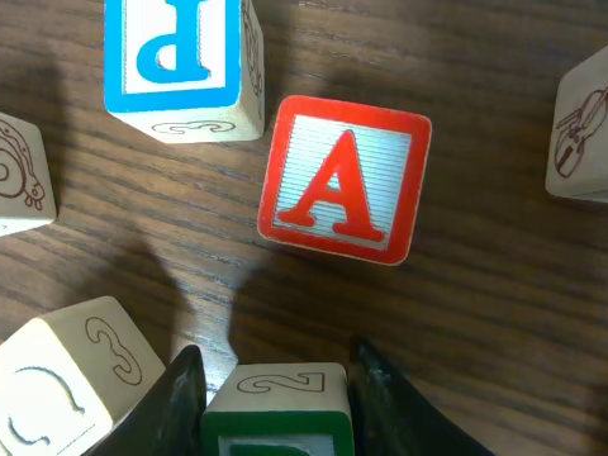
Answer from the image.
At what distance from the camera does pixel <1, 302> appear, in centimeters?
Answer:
Around 11.5 centimeters
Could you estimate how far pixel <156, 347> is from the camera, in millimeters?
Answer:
Around 112 millimeters
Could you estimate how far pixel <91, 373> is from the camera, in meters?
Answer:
Around 0.085 meters
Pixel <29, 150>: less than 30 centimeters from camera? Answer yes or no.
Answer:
Yes
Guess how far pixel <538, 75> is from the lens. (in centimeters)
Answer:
Around 10.7 centimeters
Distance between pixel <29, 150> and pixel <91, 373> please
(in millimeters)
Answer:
Around 65 millimeters
